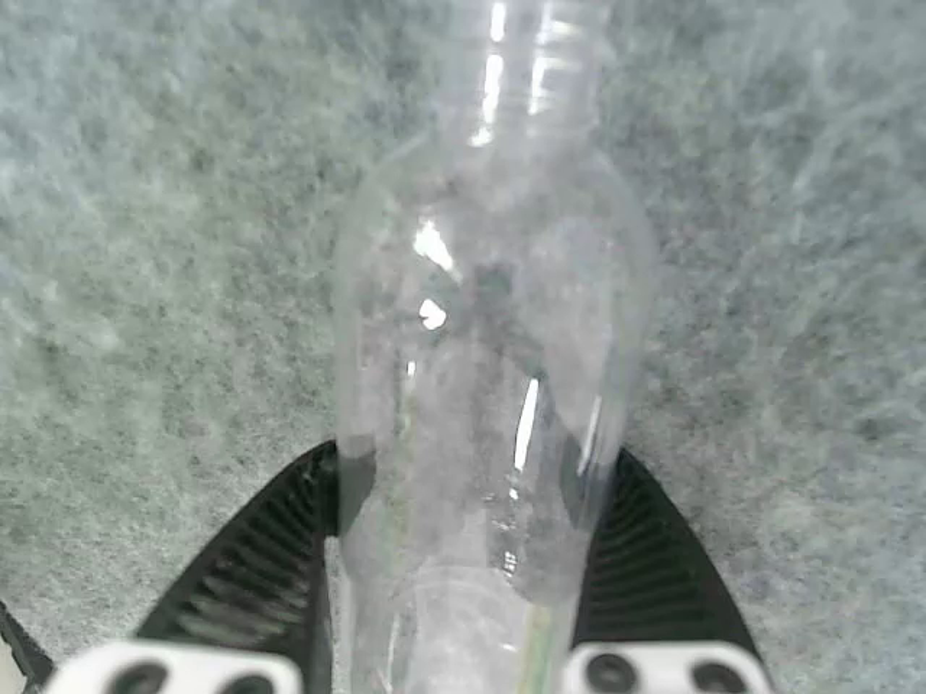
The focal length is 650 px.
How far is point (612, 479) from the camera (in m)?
0.114
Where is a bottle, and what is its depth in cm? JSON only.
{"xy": [497, 256], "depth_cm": 10.2}
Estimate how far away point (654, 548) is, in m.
0.097
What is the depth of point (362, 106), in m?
0.101
